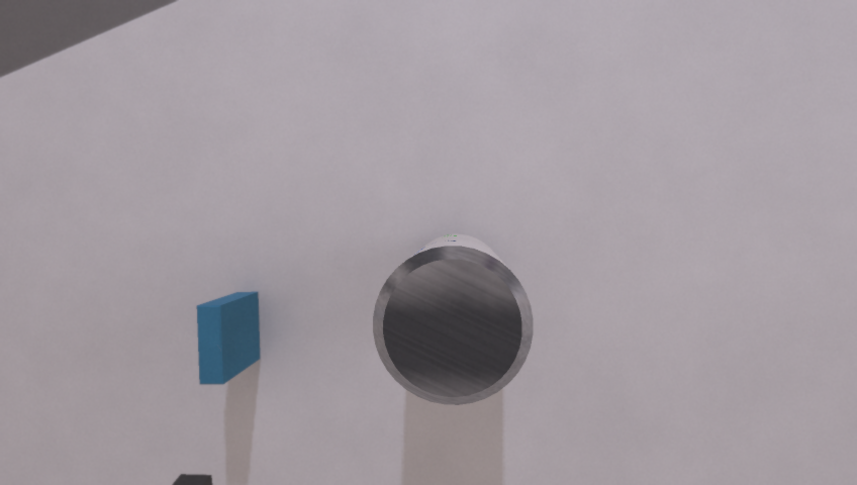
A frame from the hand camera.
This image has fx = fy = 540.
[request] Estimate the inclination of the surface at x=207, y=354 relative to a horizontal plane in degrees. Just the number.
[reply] 0
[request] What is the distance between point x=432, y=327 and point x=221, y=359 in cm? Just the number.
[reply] 14
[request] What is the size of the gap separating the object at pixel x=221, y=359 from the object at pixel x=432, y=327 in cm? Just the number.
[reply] 9
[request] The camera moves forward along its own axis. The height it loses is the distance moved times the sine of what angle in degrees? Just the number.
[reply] 86
